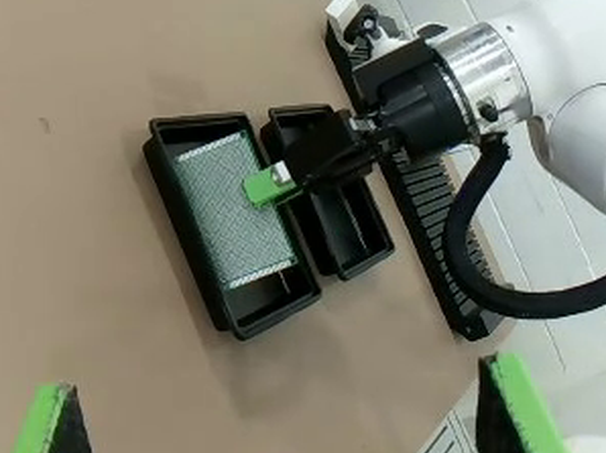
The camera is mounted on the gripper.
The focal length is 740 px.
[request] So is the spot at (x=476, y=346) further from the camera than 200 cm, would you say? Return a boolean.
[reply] false
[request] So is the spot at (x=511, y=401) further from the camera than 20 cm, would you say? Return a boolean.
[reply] false
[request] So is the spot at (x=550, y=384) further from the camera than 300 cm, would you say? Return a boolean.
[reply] false
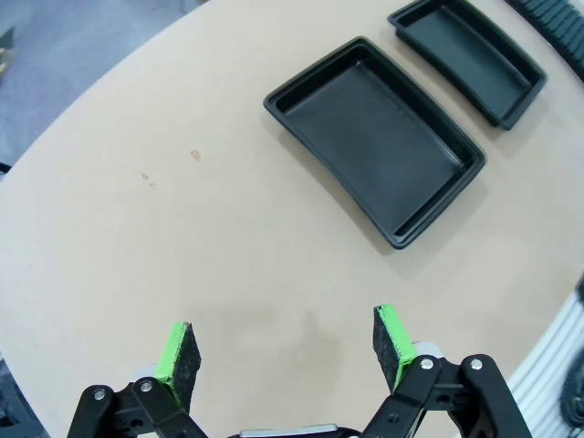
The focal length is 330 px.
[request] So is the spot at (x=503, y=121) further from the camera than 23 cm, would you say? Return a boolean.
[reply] true
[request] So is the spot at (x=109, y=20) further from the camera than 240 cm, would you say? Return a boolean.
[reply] false
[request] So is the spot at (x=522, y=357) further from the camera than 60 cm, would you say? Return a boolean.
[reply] false
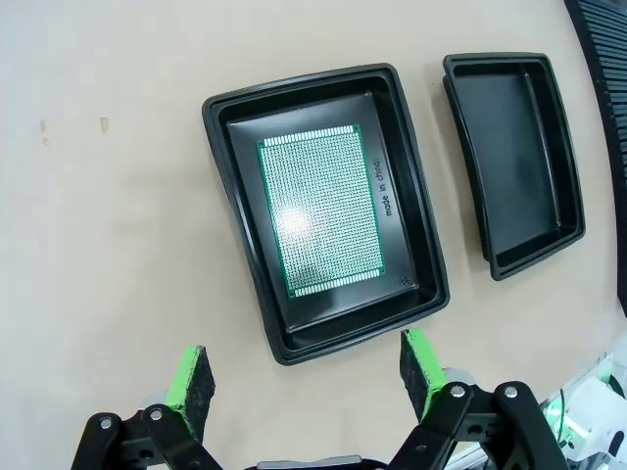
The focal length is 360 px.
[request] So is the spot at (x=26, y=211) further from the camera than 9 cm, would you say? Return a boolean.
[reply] true
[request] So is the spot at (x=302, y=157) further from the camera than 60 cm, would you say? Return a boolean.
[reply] false
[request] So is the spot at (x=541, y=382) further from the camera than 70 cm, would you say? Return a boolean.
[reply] false
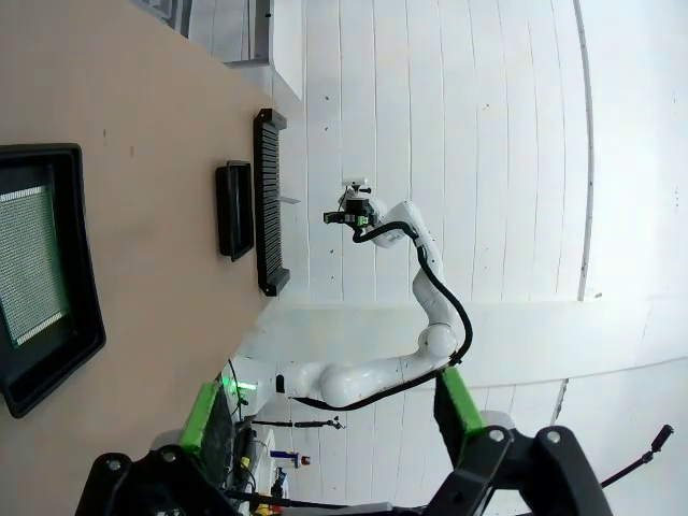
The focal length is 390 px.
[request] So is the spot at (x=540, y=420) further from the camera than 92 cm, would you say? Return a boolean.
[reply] true
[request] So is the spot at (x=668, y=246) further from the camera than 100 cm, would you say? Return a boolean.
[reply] true
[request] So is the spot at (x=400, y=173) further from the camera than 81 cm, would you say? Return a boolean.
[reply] true
